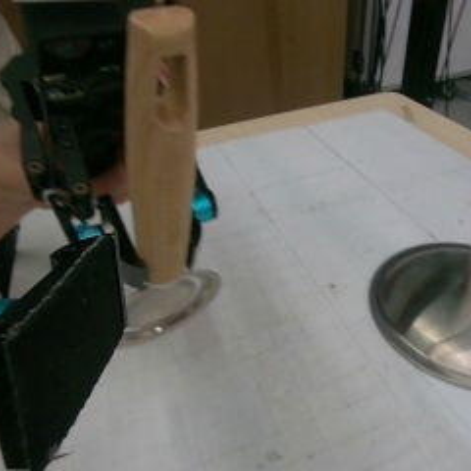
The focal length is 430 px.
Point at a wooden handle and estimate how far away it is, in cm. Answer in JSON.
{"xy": [156, 201], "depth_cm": 14.6}
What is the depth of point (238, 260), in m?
0.385
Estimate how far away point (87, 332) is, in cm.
7.7
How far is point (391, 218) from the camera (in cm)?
41.8
